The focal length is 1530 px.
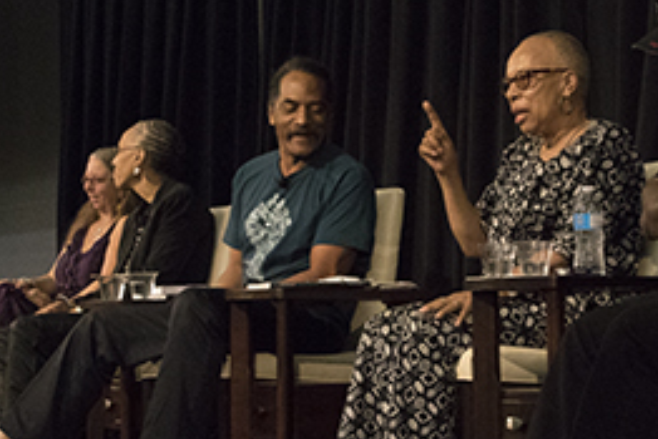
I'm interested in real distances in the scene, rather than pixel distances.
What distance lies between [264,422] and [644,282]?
1028mm

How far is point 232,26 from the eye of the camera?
5.74 metres

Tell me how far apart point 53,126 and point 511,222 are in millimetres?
4692

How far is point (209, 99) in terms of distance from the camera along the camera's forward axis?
5712mm

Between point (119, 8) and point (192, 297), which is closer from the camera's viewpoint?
point (192, 297)

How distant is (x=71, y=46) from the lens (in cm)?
675

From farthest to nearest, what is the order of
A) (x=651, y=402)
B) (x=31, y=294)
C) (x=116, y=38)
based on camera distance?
1. (x=116, y=38)
2. (x=31, y=294)
3. (x=651, y=402)

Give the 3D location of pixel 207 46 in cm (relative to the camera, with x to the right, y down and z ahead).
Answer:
(-46, -65, 579)

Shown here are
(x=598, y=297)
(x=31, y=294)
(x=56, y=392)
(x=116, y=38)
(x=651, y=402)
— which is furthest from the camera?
(x=116, y=38)

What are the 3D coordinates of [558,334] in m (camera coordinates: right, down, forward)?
(0.38, 0.19, 2.50)

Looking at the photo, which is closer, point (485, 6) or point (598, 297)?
point (598, 297)

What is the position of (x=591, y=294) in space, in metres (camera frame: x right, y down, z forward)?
(0.49, 0.14, 2.85)

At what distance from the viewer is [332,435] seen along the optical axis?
3.32 meters

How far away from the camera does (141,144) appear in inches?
162

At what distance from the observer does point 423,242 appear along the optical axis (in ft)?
15.1

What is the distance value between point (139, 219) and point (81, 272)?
0.38m

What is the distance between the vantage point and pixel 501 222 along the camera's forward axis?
308 centimetres

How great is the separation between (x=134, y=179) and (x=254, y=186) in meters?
0.52

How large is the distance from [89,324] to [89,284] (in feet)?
2.83

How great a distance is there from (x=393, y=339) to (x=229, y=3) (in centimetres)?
300

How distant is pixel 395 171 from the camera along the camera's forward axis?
4.75m

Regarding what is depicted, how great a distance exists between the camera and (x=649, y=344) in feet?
7.20

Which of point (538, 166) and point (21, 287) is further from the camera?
point (21, 287)
